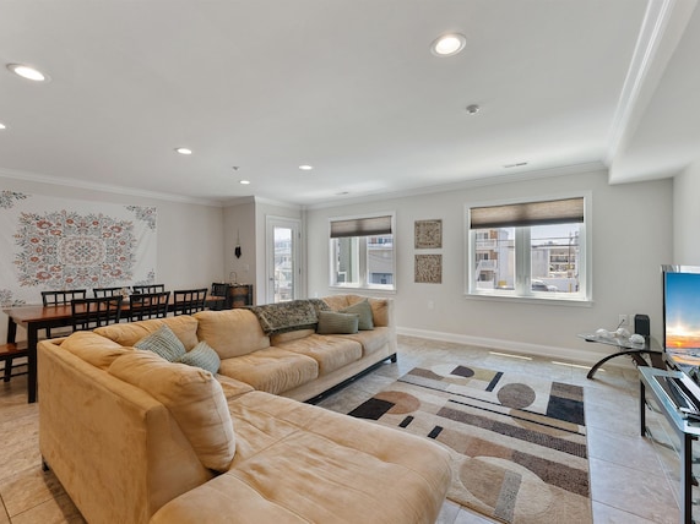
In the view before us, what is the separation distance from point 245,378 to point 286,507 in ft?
4.42

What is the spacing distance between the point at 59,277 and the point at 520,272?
6.22 m

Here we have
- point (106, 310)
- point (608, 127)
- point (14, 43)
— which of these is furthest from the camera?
point (106, 310)

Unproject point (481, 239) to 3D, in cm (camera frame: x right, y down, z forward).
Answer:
(195, -34, 482)

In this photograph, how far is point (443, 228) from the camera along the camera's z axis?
5.05m

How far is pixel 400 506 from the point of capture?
108cm

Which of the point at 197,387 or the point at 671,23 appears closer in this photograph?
the point at 197,387

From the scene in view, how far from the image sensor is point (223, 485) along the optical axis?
115cm

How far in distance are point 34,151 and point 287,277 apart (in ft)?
13.0

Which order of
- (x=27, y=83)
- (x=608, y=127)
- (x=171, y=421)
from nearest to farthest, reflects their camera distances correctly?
(x=171, y=421)
(x=27, y=83)
(x=608, y=127)

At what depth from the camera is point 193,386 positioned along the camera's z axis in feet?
3.79

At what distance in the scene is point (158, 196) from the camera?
5.28m

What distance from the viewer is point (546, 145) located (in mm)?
3297

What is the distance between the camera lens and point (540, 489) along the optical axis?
5.89ft

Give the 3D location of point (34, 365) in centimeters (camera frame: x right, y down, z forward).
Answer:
(-292, 96, 298)

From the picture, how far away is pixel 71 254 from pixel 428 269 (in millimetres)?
5112

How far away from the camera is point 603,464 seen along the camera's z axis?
2.01 m

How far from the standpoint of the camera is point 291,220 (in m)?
6.42

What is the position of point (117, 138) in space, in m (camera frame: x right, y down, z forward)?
(-2.17, -1.15, 3.00)

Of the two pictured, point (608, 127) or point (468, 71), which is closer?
point (468, 71)

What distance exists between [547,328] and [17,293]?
670 centimetres

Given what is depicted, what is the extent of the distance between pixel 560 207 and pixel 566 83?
245 centimetres

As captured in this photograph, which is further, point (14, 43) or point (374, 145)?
point (374, 145)
